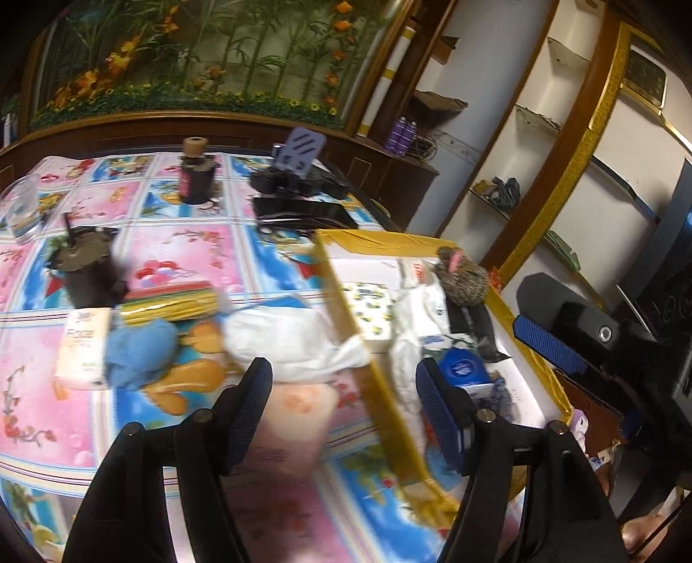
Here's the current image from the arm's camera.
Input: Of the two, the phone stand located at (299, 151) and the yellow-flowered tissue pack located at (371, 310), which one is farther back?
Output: The phone stand sits farther back.
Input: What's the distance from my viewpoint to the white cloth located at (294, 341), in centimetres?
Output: Maybe 17.6 cm.
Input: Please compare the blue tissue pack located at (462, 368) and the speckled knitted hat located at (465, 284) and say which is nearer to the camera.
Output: The blue tissue pack, it seems.
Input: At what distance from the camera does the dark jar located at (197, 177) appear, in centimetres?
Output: Maybe 30.1 cm.
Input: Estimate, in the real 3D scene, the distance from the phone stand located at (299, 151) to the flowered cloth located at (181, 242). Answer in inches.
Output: 9.0 in or so.
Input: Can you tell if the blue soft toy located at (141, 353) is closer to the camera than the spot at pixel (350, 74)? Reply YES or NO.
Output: YES
